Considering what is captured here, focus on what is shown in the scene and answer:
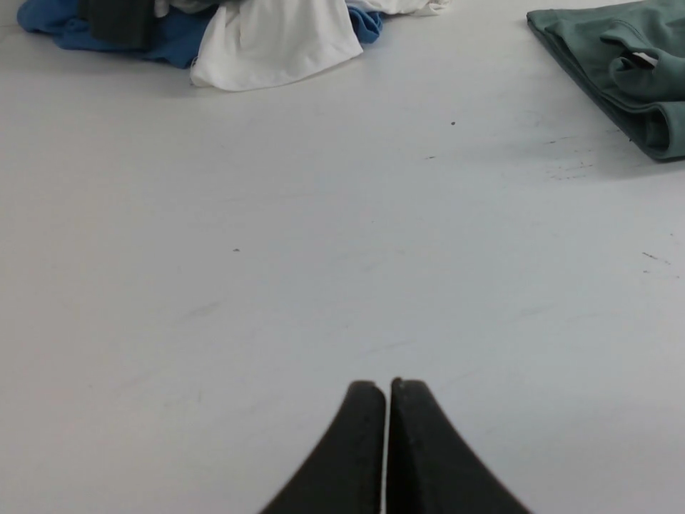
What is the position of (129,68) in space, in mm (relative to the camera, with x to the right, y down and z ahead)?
(-194, -172, 603)

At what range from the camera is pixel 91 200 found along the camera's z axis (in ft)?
1.415

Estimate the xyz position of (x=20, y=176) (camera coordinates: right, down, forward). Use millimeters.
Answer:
(-225, -56, 466)

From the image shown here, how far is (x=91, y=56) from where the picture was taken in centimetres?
63.4

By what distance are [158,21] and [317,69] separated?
0.523ft

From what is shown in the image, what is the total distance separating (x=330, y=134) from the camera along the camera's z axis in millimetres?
465

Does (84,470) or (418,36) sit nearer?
(84,470)

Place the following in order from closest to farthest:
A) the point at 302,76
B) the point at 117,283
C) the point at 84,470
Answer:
the point at 84,470, the point at 117,283, the point at 302,76

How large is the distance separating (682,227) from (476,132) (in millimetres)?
153

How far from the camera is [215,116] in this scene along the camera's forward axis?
50.8cm

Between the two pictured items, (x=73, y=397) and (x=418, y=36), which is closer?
(x=73, y=397)

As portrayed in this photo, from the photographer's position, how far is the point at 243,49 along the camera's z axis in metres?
0.552

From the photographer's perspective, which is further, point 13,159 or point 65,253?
point 13,159

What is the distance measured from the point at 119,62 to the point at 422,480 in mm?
614

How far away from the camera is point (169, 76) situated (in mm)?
575

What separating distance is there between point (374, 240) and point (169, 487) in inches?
6.65

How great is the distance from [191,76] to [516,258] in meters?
0.329

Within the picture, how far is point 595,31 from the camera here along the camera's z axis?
19.89 inches

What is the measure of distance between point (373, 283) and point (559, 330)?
96 millimetres

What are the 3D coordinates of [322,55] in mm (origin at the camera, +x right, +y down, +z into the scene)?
(-17, -167, 539)

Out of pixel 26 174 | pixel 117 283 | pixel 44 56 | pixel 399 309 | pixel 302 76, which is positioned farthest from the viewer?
pixel 44 56

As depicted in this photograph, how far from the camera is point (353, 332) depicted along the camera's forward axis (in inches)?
12.18

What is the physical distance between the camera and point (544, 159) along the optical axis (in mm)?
406
